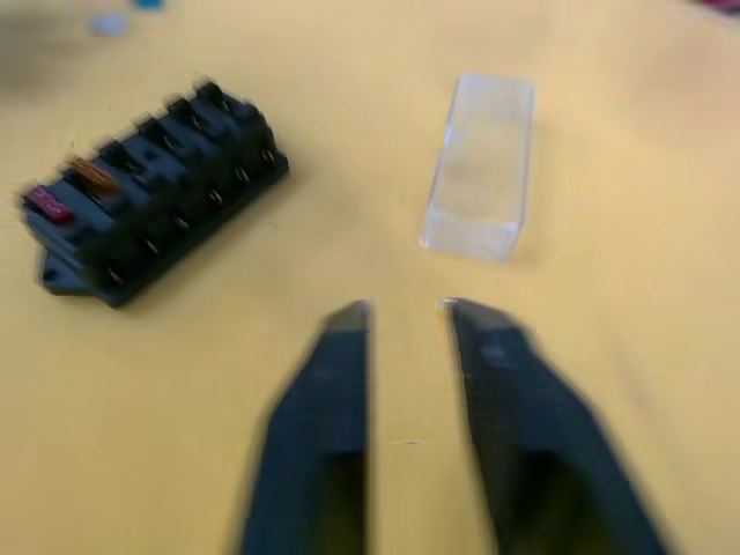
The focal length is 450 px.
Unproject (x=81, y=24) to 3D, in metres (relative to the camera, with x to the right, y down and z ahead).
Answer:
(-0.168, -0.147, 0.263)

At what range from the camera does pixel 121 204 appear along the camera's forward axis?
0.146 m

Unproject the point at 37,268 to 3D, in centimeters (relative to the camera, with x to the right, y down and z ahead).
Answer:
(-12.4, -0.2, 16.8)

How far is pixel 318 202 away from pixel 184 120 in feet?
0.197

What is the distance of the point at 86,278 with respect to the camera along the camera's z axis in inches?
5.78

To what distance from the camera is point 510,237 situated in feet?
0.557

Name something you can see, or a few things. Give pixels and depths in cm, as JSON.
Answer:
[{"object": "orange fuse", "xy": [95, 176], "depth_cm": 14.7}]

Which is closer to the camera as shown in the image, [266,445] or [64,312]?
[266,445]

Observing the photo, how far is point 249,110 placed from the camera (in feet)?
0.570

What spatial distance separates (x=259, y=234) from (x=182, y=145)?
0.141 ft

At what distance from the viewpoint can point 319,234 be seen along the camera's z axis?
0.182m

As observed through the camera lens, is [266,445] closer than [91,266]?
Yes

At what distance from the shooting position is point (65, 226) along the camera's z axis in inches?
5.52

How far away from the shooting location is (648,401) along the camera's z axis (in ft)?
0.466

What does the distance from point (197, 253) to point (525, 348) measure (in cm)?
13.7

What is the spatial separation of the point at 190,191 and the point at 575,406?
0.470 ft

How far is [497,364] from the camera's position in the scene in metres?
0.072
